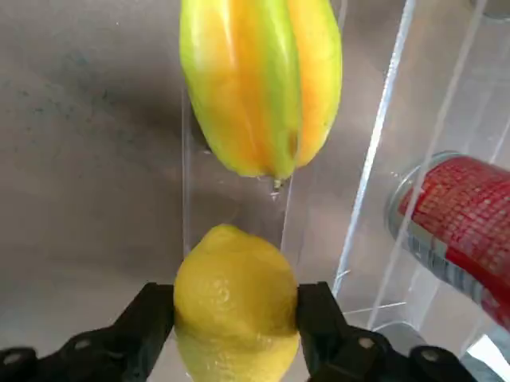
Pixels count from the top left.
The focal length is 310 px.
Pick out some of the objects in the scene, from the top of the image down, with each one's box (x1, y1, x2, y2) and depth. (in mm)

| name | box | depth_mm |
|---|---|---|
| clear plastic container | [0, 0, 510, 356] | 180 |
| red can | [386, 152, 510, 330] | 111 |

